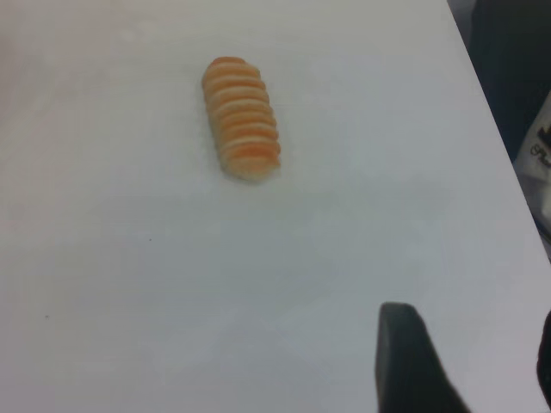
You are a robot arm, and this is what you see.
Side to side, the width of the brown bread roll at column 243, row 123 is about 6.3 centimetres.
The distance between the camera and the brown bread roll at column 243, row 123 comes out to 49.4 centimetres.
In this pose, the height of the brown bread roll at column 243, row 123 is 4.1 centimetres.
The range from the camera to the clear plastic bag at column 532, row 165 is 65.3 centimetres.
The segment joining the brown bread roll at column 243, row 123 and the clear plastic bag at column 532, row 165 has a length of 38.4 centimetres.
